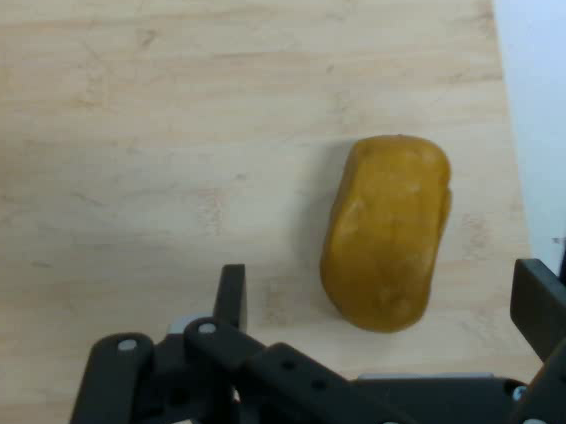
<question>Less than 50 centimetres from the camera: is that where the brown-yellow potato at <388, 232> is? Yes or no?</question>
<answer>Yes.</answer>
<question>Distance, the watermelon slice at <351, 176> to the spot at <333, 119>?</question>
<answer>I can't tell, because I don't see any watermelon slice.</answer>
